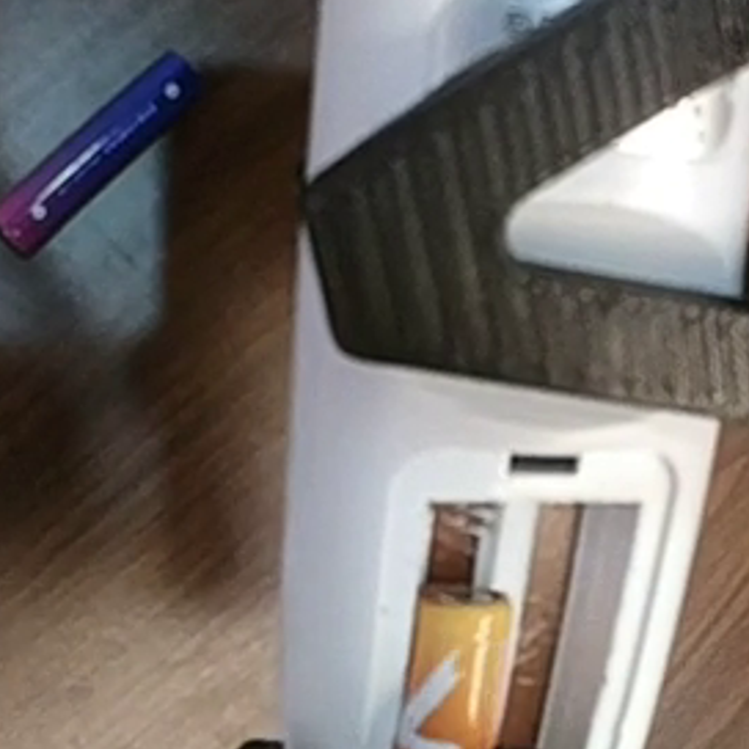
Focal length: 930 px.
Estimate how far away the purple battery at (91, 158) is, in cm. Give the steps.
Physical size ≈ 4.3 cm
Opposite edges: (5, 238), (189, 67)
Apparent size = √((189 - 5)² + (238 - 67)²) = 251 px
Depth = focal length × physical size / apparent size = 930 × 4.3 / 251 = 15.9 cm
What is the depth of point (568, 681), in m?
0.094
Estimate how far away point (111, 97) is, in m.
0.159
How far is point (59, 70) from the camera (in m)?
0.155
